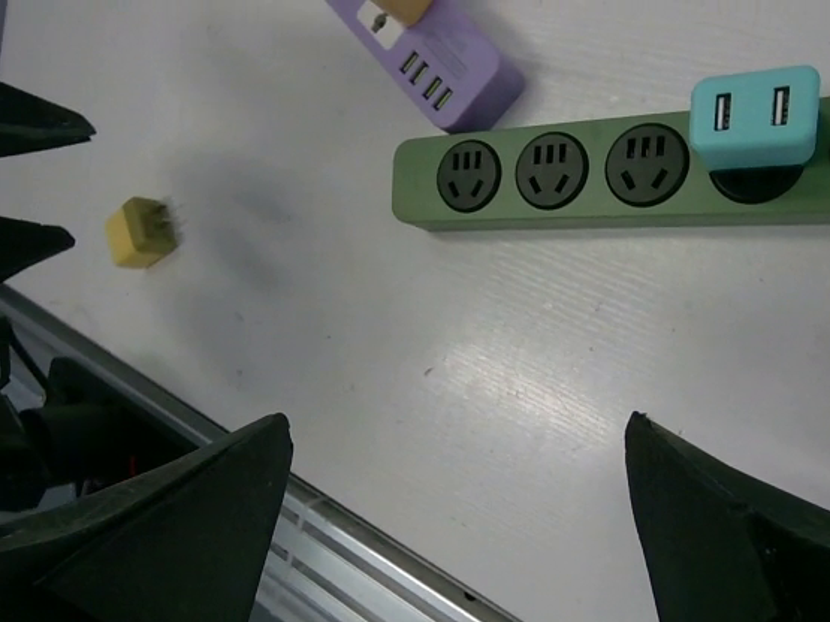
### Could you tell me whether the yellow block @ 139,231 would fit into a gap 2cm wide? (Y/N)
N

